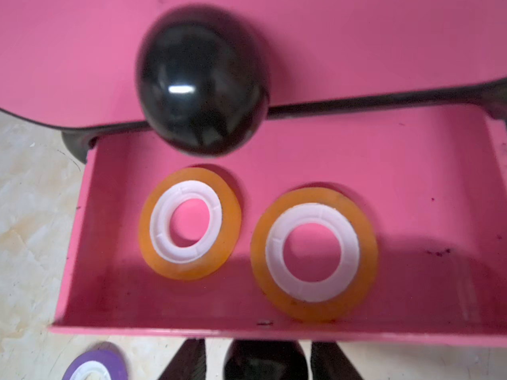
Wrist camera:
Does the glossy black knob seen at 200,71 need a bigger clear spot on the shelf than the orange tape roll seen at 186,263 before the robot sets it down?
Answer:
no
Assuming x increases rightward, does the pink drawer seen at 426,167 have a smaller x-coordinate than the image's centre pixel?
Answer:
no
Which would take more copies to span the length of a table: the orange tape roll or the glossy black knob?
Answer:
the glossy black knob
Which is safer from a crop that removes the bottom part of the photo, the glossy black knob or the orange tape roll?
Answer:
the glossy black knob
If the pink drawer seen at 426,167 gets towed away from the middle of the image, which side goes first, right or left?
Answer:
right
